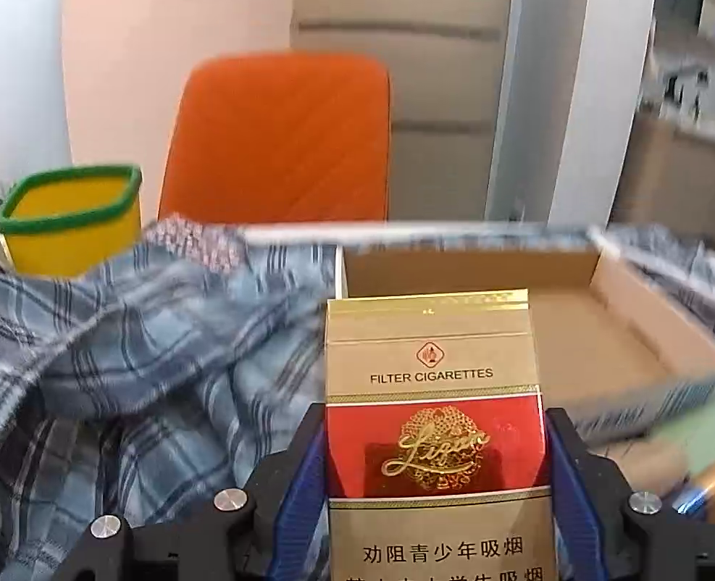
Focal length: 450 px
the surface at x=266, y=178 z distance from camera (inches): 25.4
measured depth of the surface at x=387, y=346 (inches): 4.7
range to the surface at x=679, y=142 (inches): 44.0
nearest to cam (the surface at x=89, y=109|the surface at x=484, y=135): surface at x=484, y=135
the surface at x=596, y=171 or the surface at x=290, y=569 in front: surface at x=290, y=569
